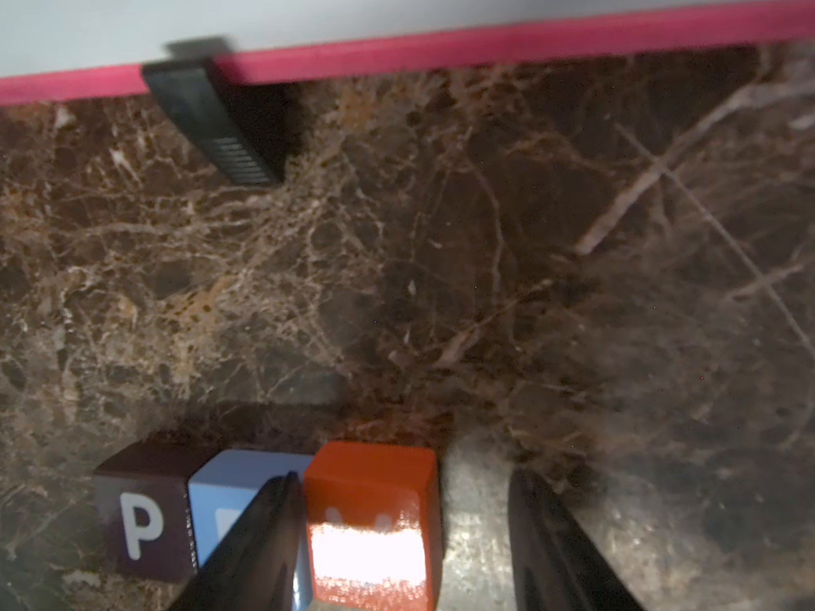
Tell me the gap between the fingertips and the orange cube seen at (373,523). Close to 0.3 inches.
